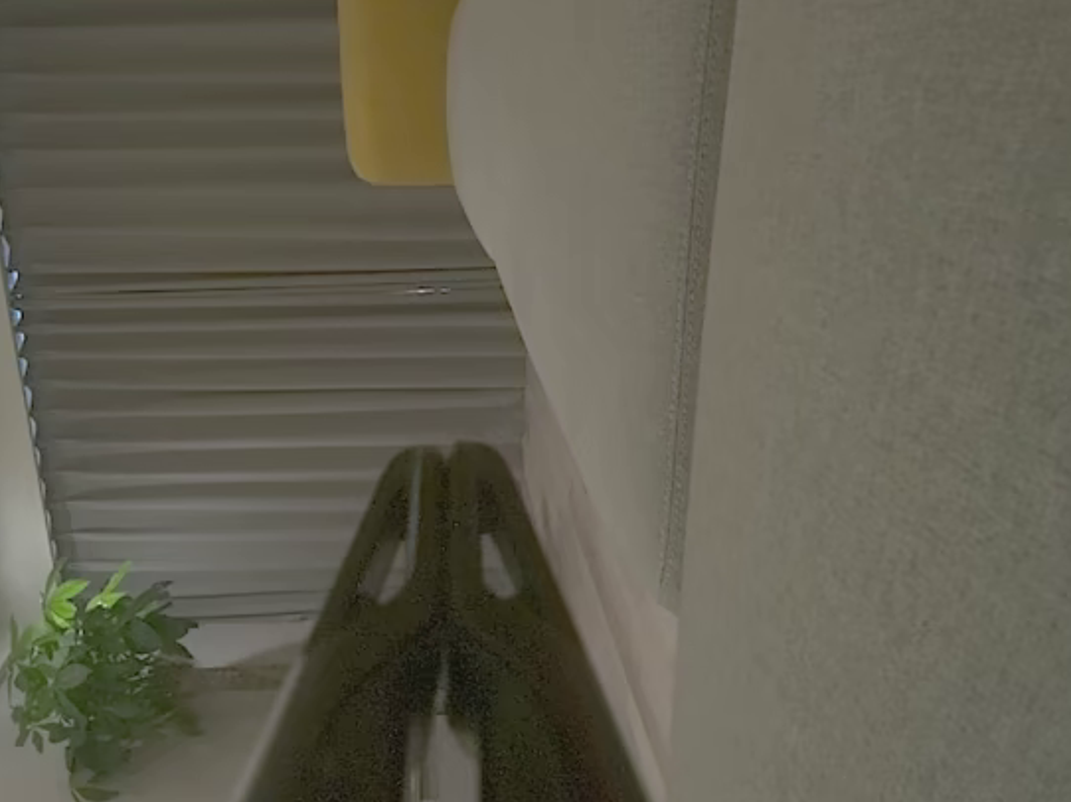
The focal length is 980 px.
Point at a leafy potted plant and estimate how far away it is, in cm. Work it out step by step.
Location: (95, 668)
Edge pixels: (19, 739), (175, 617)
Size in pixels = √((175 - 19)² + (739 - 617)²) = 198 px
Physical size ≈ 70.0 cm
Depth = focal length × physical size / size in pixels = 980 × 70.0 / 198 = 346.5 cm
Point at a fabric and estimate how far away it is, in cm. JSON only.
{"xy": [597, 6], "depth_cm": 66.9}
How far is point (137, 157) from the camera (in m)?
3.639
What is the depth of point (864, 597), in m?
0.246
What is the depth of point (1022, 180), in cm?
18.5
